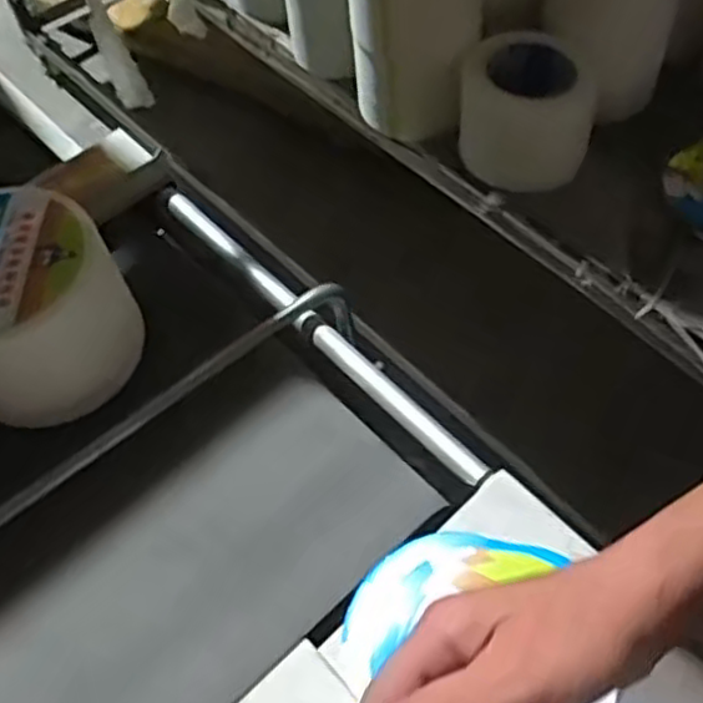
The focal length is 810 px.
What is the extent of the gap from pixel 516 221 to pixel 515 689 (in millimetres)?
573

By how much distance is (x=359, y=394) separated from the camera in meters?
0.569

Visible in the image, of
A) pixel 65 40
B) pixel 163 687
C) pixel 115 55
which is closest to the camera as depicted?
pixel 163 687

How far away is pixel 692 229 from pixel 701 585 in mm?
527

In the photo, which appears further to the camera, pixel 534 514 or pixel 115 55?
pixel 115 55

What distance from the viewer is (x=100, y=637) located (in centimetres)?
48.6

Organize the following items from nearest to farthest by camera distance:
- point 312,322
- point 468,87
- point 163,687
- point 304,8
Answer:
1. point 163,687
2. point 312,322
3. point 468,87
4. point 304,8

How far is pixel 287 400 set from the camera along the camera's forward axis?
0.556 meters

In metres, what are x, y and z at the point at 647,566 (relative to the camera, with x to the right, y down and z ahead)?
(0.112, 0.081, 0.305)

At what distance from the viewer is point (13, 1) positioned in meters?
1.872

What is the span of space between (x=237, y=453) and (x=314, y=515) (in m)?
0.067

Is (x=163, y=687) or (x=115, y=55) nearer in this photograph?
(x=163, y=687)

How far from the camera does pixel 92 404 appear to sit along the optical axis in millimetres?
540

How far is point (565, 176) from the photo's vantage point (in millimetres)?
765

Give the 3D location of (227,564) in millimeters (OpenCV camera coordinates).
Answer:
(-74, 127, 505)

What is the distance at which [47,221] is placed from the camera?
0.526 metres

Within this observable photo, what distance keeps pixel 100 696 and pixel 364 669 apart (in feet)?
0.480

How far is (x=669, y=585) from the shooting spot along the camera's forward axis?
0.301 metres

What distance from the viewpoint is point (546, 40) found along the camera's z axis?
0.768m

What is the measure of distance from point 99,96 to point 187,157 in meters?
0.323

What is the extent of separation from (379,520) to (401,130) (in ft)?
1.484

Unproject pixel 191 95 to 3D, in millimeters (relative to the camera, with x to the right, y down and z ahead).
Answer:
(-300, -485, 1534)

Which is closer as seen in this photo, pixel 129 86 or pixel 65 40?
pixel 129 86
